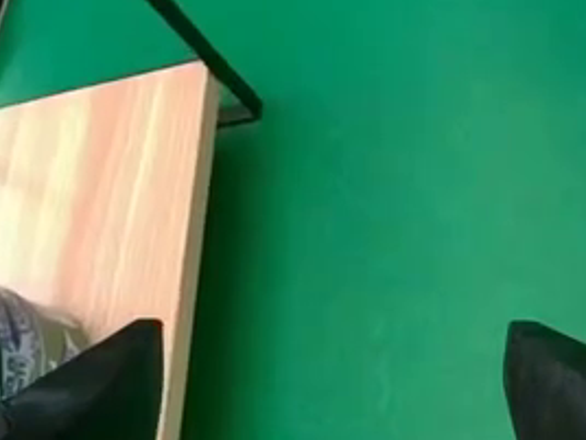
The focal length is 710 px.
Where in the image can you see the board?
(66,198)

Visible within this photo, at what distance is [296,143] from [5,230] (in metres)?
0.15

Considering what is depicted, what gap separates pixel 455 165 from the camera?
11.77 inches

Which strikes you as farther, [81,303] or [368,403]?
[81,303]

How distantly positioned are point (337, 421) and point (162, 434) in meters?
0.07

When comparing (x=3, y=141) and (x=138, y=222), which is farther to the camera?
(x=3, y=141)

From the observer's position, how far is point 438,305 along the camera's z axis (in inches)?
11.03

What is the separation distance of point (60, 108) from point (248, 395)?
17.1cm

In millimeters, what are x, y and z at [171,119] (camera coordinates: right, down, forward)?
(-55, -45, 318)

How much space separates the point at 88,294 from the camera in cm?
30.1

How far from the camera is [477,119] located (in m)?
0.30

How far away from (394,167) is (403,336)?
0.07 m

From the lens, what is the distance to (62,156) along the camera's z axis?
33.9cm

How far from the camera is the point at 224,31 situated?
0.39 metres

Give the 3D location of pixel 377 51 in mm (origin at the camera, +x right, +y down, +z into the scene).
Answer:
(39, -79, 338)

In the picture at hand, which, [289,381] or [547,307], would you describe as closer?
[547,307]

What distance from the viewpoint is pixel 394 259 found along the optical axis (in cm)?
29.5

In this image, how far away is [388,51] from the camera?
33.6 cm
